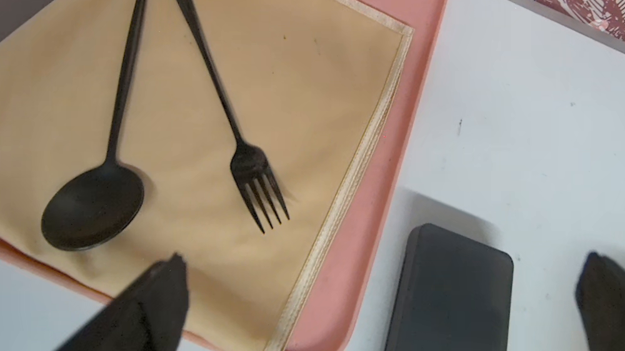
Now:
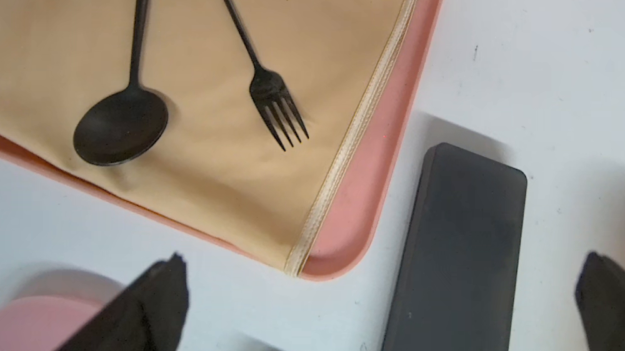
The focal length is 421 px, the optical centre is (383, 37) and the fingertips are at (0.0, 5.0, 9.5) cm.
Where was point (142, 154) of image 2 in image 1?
[113, 237]
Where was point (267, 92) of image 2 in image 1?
[248, 169]
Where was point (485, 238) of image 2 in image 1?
[471, 328]
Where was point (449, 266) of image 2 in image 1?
out of view
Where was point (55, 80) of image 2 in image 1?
[28, 156]
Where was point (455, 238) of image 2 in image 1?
[440, 329]
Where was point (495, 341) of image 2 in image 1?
out of view
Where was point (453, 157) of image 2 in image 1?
[437, 238]
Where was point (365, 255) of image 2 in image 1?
[346, 348]
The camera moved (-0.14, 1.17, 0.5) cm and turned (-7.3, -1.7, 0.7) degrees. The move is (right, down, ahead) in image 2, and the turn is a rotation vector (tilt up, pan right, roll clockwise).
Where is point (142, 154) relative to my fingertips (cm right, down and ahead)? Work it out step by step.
Match in image 1: (113, 237)
Lens distortion: small, but non-square pixels can throw off triangulation
Estimated depth ≈ 25.8 cm
Right of the camera ≈ -14.8 cm
Down from the camera ≈ 6.7 cm
From the fingertips = (right, down, depth) - fingertips = (-14.8, 6.7, 25.8) - (0.0, 5.0, 9.5) = (-14.8, 1.7, 16.3) cm
Between the fingers? no
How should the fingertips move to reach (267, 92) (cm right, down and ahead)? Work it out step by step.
Match in image 1: (248, 169)
Lens distortion: small, but non-square pixels can throw off triangulation
Estimated depth ≈ 29.0 cm
Right of the camera ≈ -8.0 cm
Down from the camera ≈ 3.5 cm
From the fingertips = (right, down, depth) - fingertips = (-8.0, 3.5, 29.0) - (0.0, 5.0, 9.5) = (-8.0, -1.5, 19.5) cm
Between the fingers? no
